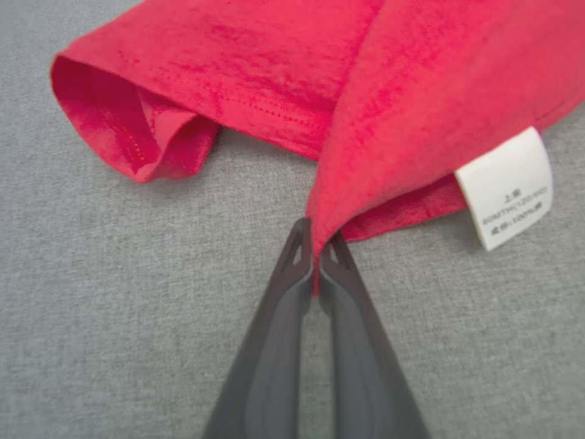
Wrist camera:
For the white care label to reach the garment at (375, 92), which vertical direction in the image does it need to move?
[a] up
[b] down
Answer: a
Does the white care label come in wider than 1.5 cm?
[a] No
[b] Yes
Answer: b
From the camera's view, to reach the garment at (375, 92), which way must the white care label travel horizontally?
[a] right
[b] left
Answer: b
